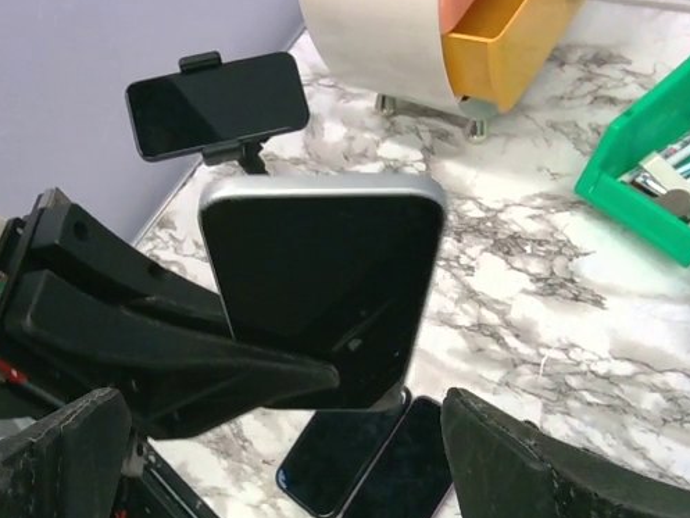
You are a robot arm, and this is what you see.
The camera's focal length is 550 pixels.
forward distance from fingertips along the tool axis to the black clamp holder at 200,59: 38.6 centimeters.
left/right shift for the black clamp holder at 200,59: Left by 7.8 centimeters.
